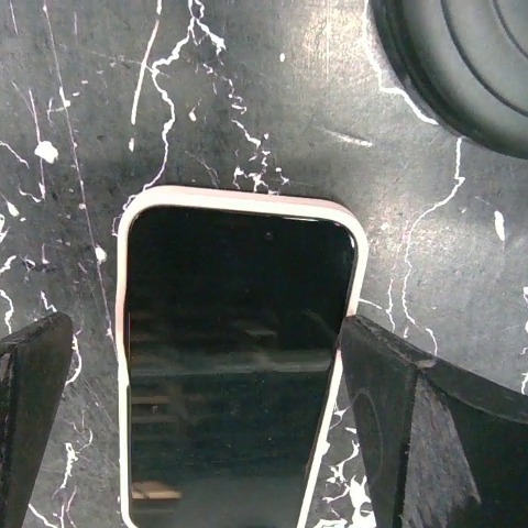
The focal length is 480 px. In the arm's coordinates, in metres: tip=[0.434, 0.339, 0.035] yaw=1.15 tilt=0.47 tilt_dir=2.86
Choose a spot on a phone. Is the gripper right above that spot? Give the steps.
Phone: at (243, 263)
Spot straight below the gripper: (206, 313)
Gap right in the picture ≈ 0.012 m
Gap up in the picture ≈ 0.018 m
Picture right, in the arm's axes = (cos(yaw), sin(yaw)) = (cos(1.15), sin(1.15)) = (0.408, 0.913)
Picture up, in the arm's axes = (-sin(yaw), cos(yaw)) = (-0.913, 0.408)
Move = gap right * picture right + gap up * picture up = 0.012 * (0.408, 0.913) + 0.018 * (-0.913, 0.408) = (-0.012, 0.018) m
Target = tip + move = (0.434, 0.339) + (-0.012, 0.018) = (0.422, 0.357) m
Length of the move = sqrt((-0.012)^2 + 0.018^2) = 0.022 m
Lined up (within 0.02 m)? 0.022 >= 0.02, so no
